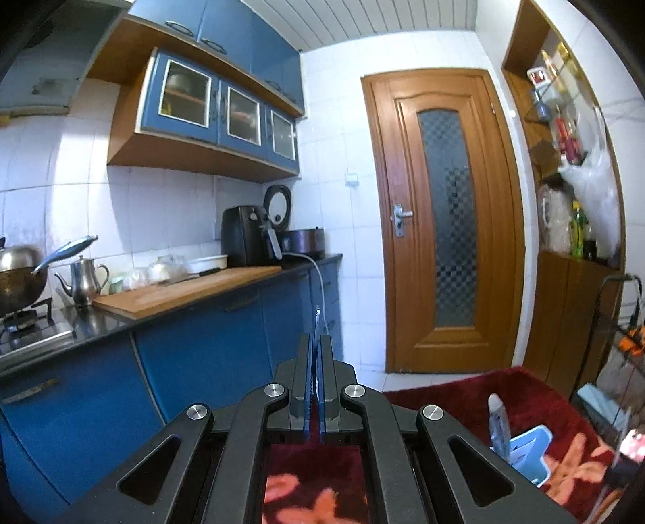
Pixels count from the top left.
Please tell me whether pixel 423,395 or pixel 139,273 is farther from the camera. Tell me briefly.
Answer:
Comparing pixel 423,395 with pixel 139,273, the object at greater depth is pixel 139,273.
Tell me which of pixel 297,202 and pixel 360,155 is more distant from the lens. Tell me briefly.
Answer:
Of the pair pixel 297,202 and pixel 360,155, the one farther out is pixel 297,202.
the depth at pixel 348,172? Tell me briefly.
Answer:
Measured from the camera, pixel 348,172 is 140 centimeters away.
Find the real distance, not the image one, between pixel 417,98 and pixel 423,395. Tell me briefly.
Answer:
Straight-line distance, pixel 417,98 to pixel 423,395: 152 centimeters.
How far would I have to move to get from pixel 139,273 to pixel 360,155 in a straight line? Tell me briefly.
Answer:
Pixel 139,273 and pixel 360,155 are 130 centimeters apart.
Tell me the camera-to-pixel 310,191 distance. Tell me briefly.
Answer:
Along the camera's viewing axis, pixel 310,191 is 152 centimeters out.
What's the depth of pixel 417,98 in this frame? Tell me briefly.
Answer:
The z-distance from the camera to pixel 417,98 is 112 centimeters.
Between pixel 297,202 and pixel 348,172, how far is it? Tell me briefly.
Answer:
The distance separating pixel 348,172 and pixel 297,202 is roughly 38 centimeters.
